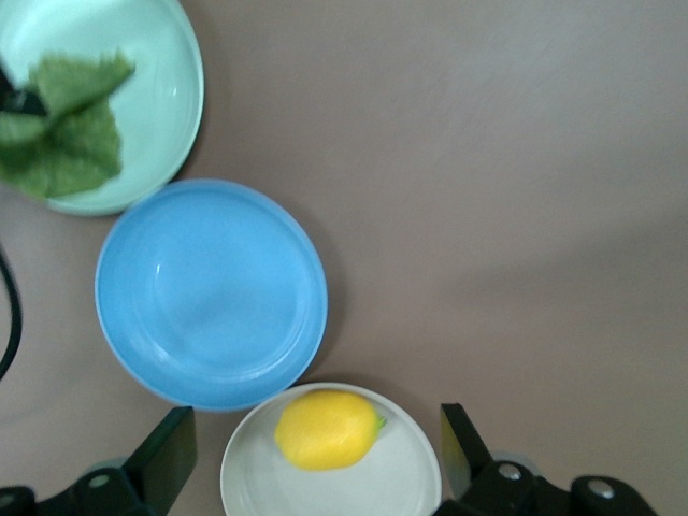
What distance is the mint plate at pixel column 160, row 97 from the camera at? 35.4 cm
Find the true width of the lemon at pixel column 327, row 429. 8.9 cm
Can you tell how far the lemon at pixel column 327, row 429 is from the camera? 33.6 cm
